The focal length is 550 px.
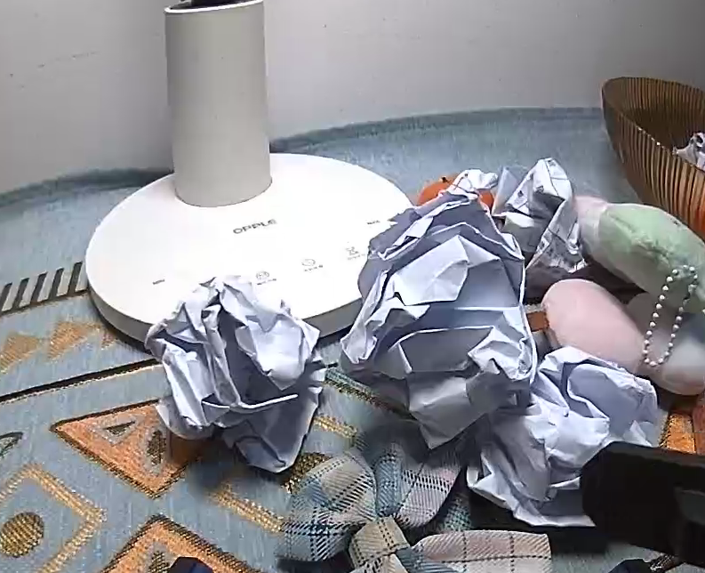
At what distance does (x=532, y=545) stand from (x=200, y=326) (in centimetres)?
10.8

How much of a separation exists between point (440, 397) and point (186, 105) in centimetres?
18.2

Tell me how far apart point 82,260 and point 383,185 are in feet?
0.525

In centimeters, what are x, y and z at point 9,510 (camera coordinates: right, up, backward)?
(-11.8, -6.6, -14.6)

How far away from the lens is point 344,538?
12.8 cm

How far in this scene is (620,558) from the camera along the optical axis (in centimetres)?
13.7

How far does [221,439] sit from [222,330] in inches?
1.84

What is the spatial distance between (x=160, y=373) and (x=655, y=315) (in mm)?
183

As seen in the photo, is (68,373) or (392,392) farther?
(68,373)

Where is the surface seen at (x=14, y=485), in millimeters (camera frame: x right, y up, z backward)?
(-119, -60, -154)

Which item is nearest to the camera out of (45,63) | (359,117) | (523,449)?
(523,449)

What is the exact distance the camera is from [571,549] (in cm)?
14.0

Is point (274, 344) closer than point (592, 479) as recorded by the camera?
No

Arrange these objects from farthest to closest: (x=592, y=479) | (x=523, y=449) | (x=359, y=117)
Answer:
(x=359, y=117)
(x=523, y=449)
(x=592, y=479)

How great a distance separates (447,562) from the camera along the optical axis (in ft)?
0.407

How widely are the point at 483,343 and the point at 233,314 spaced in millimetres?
67

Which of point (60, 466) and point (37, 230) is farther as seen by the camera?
point (37, 230)

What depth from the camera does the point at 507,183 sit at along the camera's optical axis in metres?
0.245

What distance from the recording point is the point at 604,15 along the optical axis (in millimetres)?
329

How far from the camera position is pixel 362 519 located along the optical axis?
0.429ft

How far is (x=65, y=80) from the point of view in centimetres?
27.7

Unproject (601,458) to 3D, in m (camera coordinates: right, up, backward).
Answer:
(0.045, -0.030, -0.088)

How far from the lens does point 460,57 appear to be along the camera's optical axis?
13.11 inches
